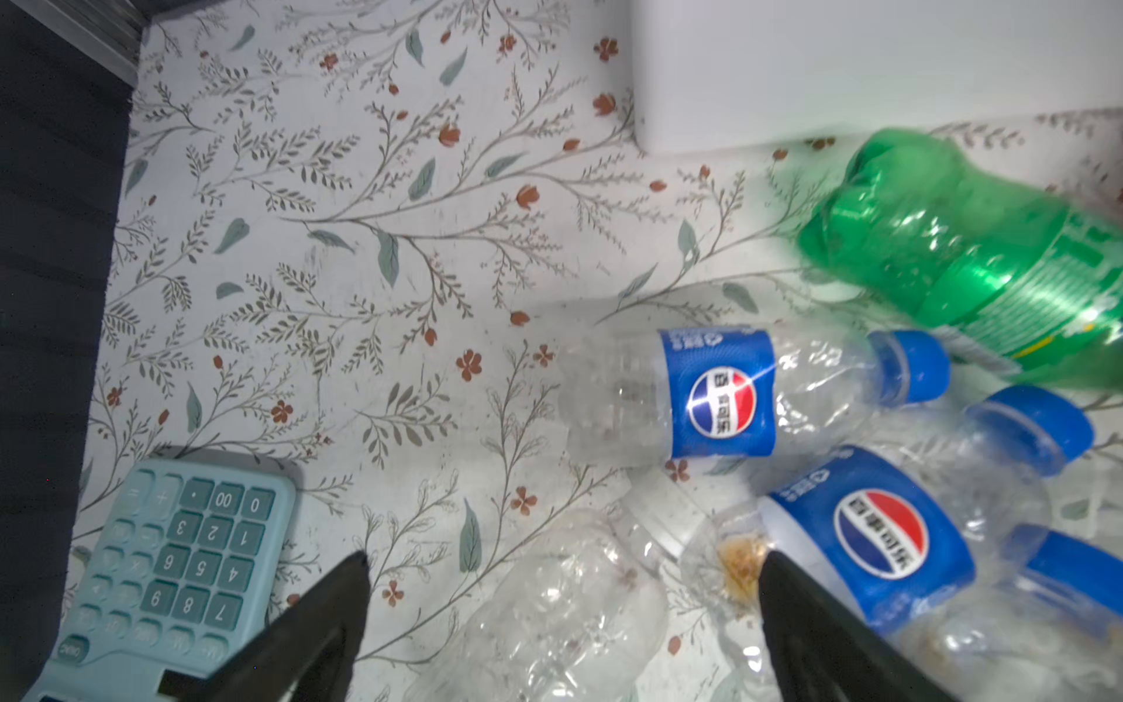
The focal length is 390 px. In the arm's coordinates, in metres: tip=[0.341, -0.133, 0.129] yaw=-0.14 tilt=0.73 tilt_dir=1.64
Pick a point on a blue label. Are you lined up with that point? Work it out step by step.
Blue label: pixel (723, 359)
Where the gripper would land if lowered straight down: (599, 511)
Gap right in the picture: about 0.054 m
Gap up in the picture: about 0.061 m
Picture right, in the arm's axes = (cos(yaw), sin(yaw)) = (cos(-0.14), sin(-0.14)) = (0.990, -0.140)
Picture up, in the arm's axes = (-sin(yaw), cos(yaw)) = (0.140, 0.990)
Move = gap right * picture right + gap up * picture up = 0.054 * (0.990, -0.140) + 0.061 * (0.140, 0.990) = (0.062, 0.053) m
Target = tip + move = (0.341, -0.133) + (0.062, 0.053) = (0.403, -0.080) m
Length of the move = sqrt(0.062^2 + 0.053^2) = 0.082 m
Lined up (within 0.02 m)? 0.082 >= 0.02, so no
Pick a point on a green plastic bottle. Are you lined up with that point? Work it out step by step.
Green plastic bottle: pixel (980, 252)
Where the gripper would land if lowered straight down: (599, 511)
Gap right in the picture: about 0.149 m
Gap up in the picture: about 0.095 m
Picture right, in the arm's axes = (cos(yaw), sin(yaw)) = (cos(-0.14), sin(-0.14)) = (0.990, -0.140)
Picture up, in the arm's axes = (-sin(yaw), cos(yaw)) = (0.140, 0.990)
Move = gap right * picture right + gap up * picture up = 0.149 * (0.990, -0.140) + 0.095 * (0.140, 0.990) = (0.161, 0.073) m
Target = tip + move = (0.341, -0.133) + (0.161, 0.073) = (0.502, -0.060) m
Length of the move = sqrt(0.161^2 + 0.073^2) = 0.177 m
Lined up (within 0.02 m)? 0.177 >= 0.02, so no
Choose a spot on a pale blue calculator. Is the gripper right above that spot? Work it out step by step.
Pale blue calculator: pixel (169, 605)
Where the gripper would land if lowered straight down: (599, 511)
Gap right in the picture: about -0.234 m
Gap up in the picture: about -0.045 m
Picture right, in the arm's axes = (cos(yaw), sin(yaw)) = (cos(-0.14), sin(-0.14)) = (0.990, -0.140)
Picture up, in the arm's axes = (-sin(yaw), cos(yaw)) = (0.140, 0.990)
Move = gap right * picture right + gap up * picture up = -0.234 * (0.990, -0.140) + (-0.045) * (0.140, 0.990) = (-0.238, -0.012) m
Target = tip + move = (0.341, -0.133) + (-0.238, -0.012) = (0.103, -0.145) m
Length of the move = sqrt((-0.238)^2 + (-0.012)^2) = 0.238 m
Lined up (within 0.02 m)? 0.238 >= 0.02, so no
